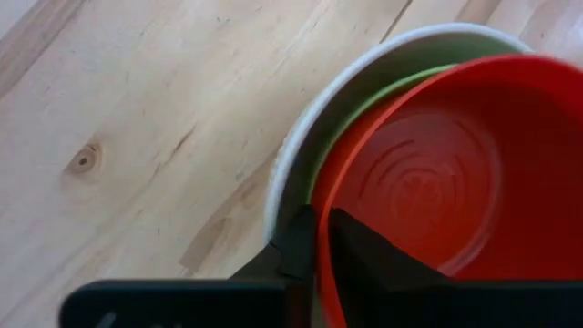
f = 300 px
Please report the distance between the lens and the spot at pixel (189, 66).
I'd say 16.1 cm.

